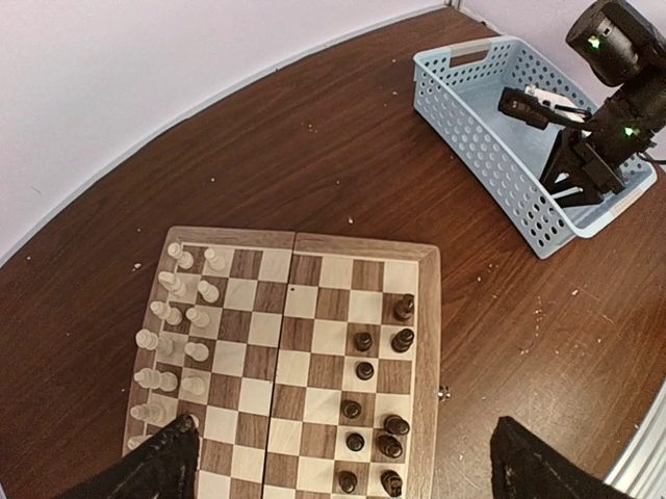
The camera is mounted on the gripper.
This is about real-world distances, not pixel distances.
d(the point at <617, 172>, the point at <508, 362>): 219 mm
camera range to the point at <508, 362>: 315 mm
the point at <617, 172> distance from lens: 259 mm
